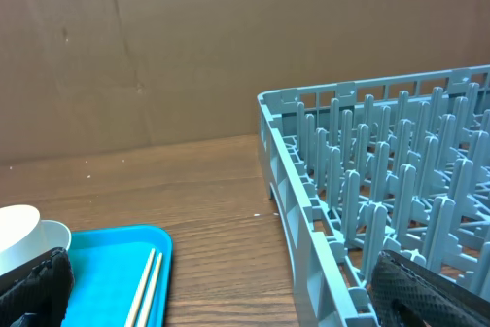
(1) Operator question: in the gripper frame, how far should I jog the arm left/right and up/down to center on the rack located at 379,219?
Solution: Right: 4.6 inches and down: 2.9 inches.
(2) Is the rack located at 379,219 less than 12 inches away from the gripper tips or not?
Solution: Yes.
